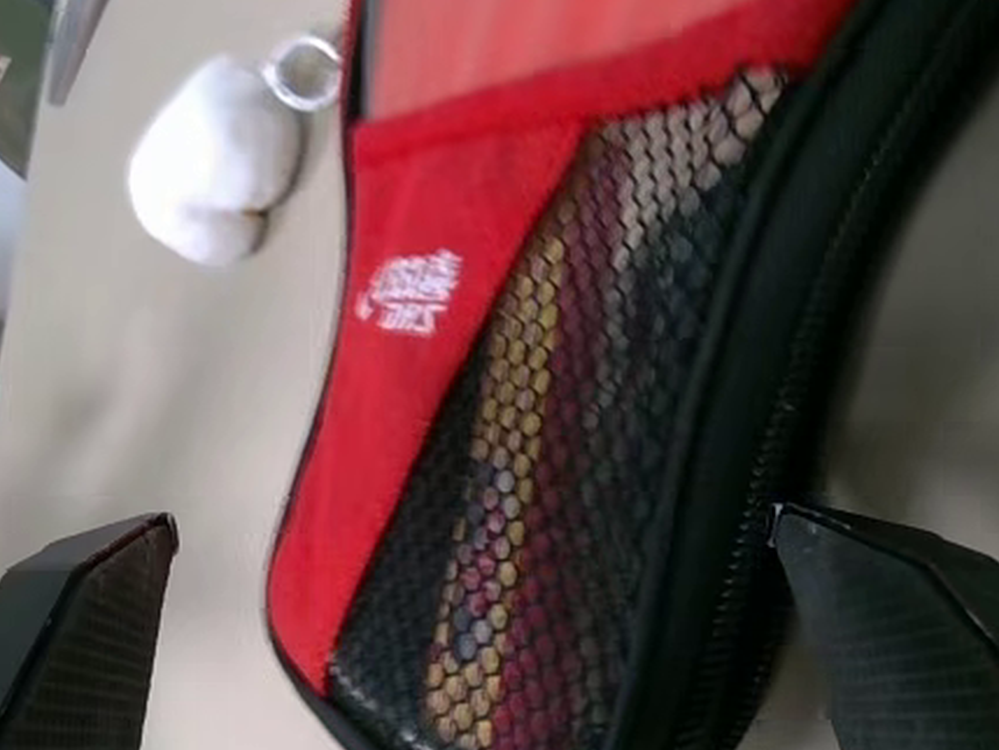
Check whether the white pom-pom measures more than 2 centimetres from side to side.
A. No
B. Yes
B.
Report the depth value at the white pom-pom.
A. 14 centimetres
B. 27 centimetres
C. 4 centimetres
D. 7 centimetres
B.
